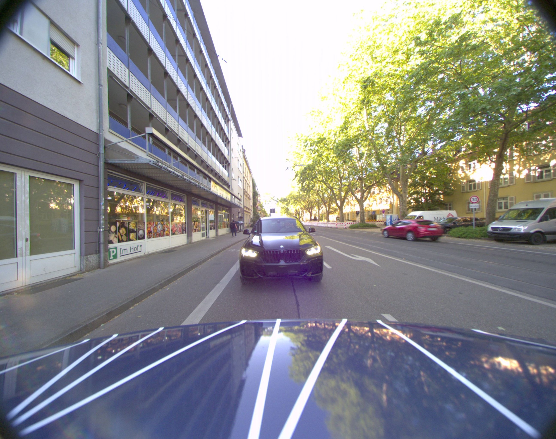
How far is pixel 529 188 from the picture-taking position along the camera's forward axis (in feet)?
68.9

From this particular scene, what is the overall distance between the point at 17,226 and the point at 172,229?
20.4ft

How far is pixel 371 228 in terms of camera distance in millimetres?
32690

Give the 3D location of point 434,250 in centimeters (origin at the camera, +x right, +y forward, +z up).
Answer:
(775, 973, -142)

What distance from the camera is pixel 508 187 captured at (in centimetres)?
2292

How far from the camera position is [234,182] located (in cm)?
2750

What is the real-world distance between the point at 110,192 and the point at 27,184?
6.96 feet

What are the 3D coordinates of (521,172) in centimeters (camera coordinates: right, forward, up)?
(2697, 2177, 546)

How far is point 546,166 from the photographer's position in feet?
67.9

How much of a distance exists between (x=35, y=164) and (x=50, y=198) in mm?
826

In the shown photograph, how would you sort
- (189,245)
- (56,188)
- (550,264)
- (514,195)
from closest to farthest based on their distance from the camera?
(56,188) < (550,264) < (189,245) < (514,195)

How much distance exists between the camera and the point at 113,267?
6291mm

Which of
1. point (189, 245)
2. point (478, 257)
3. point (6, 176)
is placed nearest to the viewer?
point (6, 176)

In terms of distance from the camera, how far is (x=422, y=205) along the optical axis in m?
29.8

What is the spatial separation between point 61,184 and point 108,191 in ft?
4.79

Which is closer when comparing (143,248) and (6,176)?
(6,176)

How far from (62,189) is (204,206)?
40.3 ft

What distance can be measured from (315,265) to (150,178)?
6848 mm

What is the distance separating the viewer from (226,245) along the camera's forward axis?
12.8 meters

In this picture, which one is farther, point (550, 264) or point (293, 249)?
point (550, 264)

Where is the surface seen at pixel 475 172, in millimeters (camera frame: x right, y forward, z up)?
(26741, 26575, 6766)

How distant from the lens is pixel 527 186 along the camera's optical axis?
21.3 meters

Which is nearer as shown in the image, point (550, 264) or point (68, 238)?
point (68, 238)
